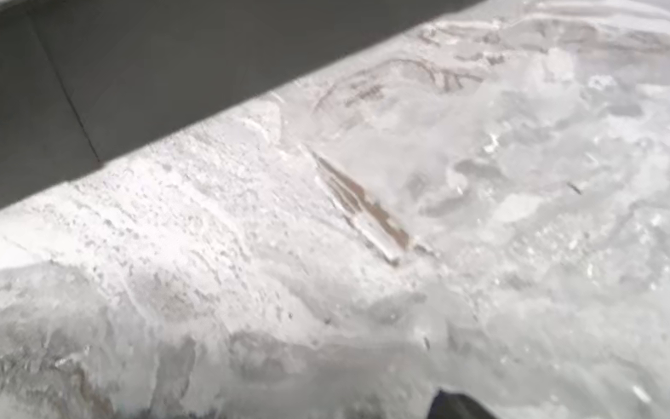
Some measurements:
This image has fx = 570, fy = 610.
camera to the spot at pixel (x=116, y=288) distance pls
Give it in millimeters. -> 215
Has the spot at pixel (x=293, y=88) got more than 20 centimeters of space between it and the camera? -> Yes
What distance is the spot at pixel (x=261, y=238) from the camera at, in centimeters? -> 22.5
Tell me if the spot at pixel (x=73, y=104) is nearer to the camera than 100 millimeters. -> No
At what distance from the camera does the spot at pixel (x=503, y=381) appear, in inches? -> 7.8
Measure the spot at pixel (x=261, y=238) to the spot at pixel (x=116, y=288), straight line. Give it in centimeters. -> 5.9
